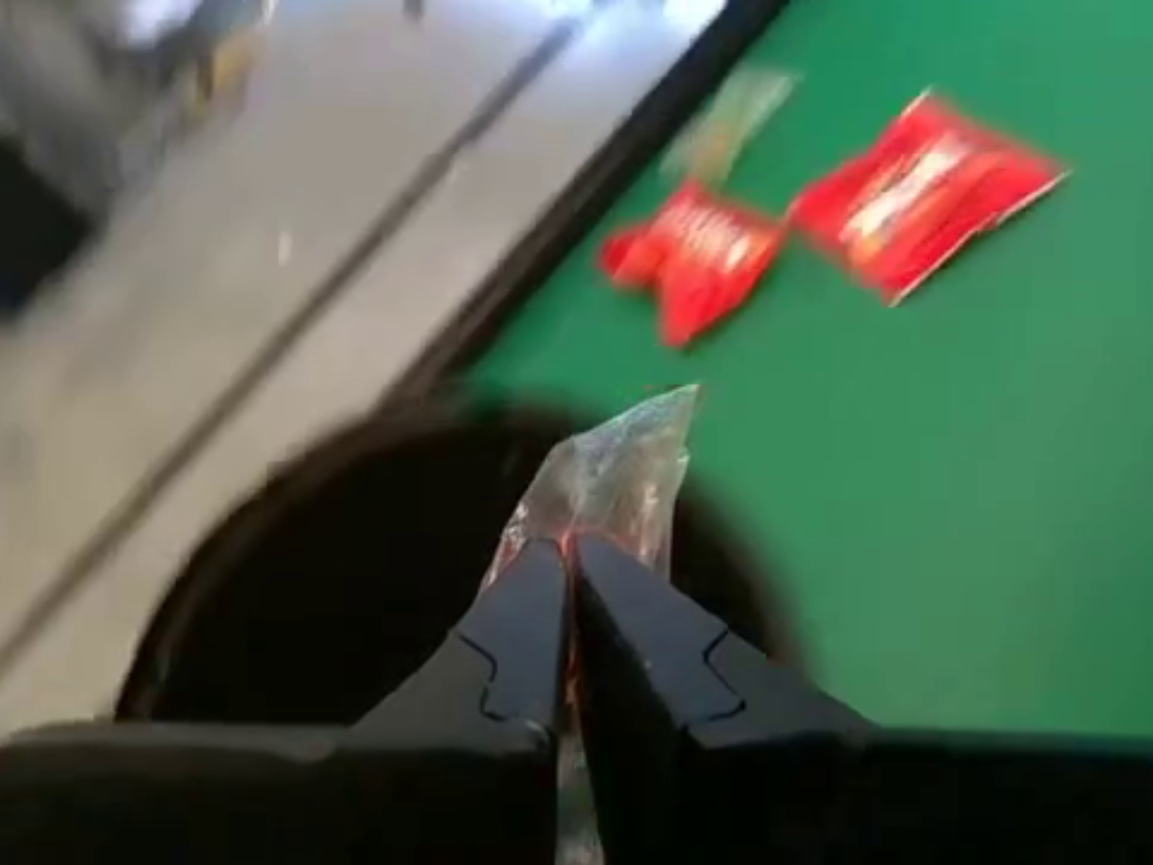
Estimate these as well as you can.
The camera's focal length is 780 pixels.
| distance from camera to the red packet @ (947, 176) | 13.2 inches |
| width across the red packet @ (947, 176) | 3.6 inches |
